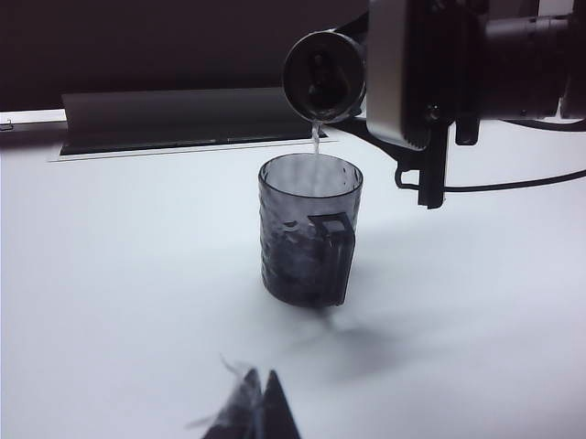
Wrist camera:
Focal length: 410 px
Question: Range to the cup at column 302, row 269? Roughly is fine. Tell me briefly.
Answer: Looking through the camera, the cup at column 302, row 269 is about 0.30 meters away.

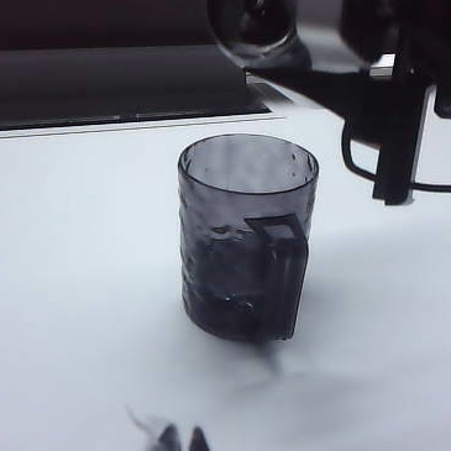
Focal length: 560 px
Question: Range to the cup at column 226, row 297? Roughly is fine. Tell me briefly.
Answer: Looking through the camera, the cup at column 226, row 297 is about 0.31 meters away.

